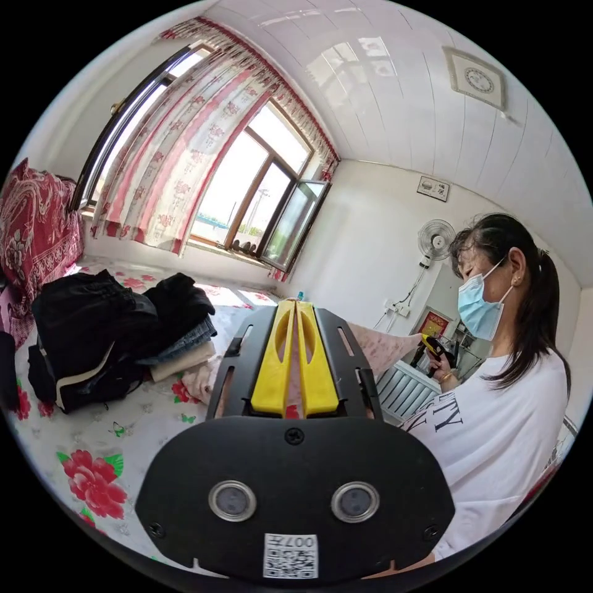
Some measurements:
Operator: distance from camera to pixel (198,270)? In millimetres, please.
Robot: 1666 mm
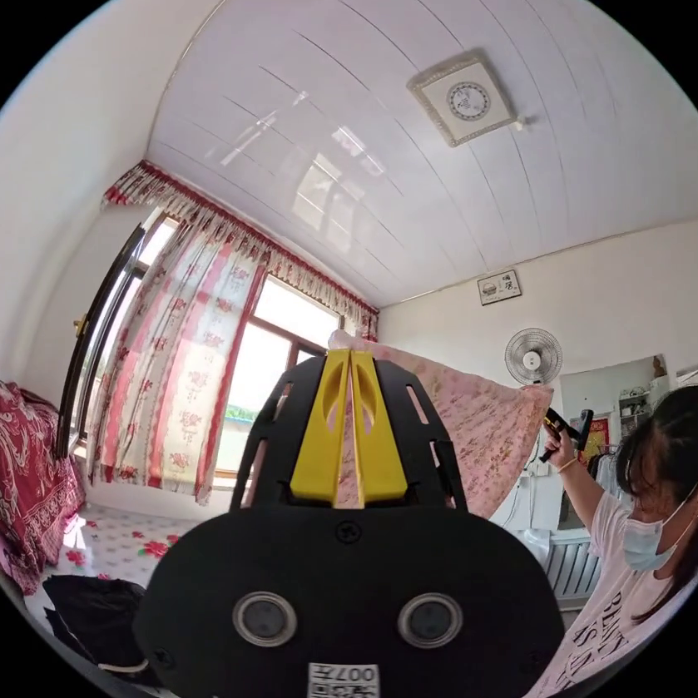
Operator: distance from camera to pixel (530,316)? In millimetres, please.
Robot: 1840 mm
